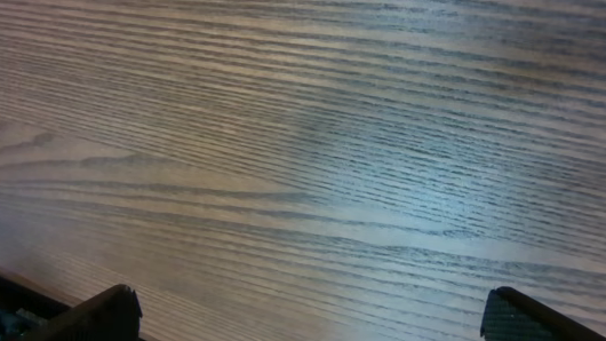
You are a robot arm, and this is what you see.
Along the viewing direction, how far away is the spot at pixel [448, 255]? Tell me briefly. From the lens, the spot at pixel [448, 255] is about 166 mm away.
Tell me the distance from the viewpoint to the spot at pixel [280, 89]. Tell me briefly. From the viewpoint of this photo, the spot at pixel [280, 89] is 160 mm away.
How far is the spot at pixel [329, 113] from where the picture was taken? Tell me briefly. In camera coordinates, the spot at pixel [329, 113] has a depth of 156 mm.
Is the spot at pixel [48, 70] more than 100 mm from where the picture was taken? Yes.
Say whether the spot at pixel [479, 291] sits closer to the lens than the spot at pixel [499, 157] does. No.
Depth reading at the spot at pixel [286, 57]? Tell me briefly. The camera sees the spot at pixel [286, 57] at a depth of 152 mm.
